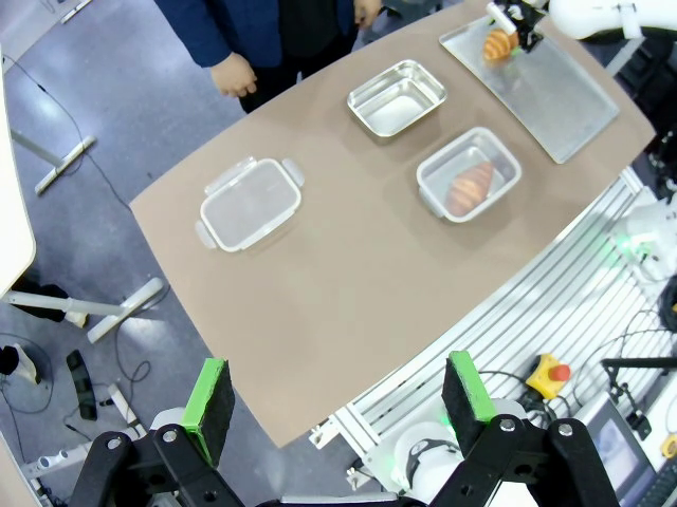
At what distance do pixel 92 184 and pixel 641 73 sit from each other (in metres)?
3.429

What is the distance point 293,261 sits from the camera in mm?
712

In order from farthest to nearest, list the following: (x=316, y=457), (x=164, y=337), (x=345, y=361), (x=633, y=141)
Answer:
(x=164, y=337) → (x=316, y=457) → (x=633, y=141) → (x=345, y=361)

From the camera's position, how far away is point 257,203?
73.2cm

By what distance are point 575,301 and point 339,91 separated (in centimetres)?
74.1

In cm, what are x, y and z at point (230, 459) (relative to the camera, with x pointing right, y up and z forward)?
(-48.1, -89.4, 150.1)

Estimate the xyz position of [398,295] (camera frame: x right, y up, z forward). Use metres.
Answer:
(0.110, -0.066, 0.693)

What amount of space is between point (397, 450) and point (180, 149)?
5.538ft

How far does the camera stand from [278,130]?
30.15 inches

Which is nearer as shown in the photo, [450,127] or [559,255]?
[450,127]

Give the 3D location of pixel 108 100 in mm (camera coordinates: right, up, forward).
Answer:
(-1371, 946, 1867)

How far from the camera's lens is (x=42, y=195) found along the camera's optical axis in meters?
1.776

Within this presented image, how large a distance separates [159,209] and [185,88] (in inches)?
57.23

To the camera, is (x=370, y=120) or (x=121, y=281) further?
(x=121, y=281)

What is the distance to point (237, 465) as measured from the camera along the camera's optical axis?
4.910 feet

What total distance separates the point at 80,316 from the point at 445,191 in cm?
174.2

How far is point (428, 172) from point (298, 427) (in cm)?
53.9

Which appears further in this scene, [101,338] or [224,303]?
[101,338]

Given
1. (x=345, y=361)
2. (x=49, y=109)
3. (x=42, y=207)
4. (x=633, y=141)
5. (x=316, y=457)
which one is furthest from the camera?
(x=49, y=109)

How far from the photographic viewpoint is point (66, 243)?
1.713 metres

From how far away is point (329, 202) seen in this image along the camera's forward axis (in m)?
0.731

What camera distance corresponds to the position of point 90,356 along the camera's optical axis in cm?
160.6

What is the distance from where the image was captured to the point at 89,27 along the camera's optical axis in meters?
2.032
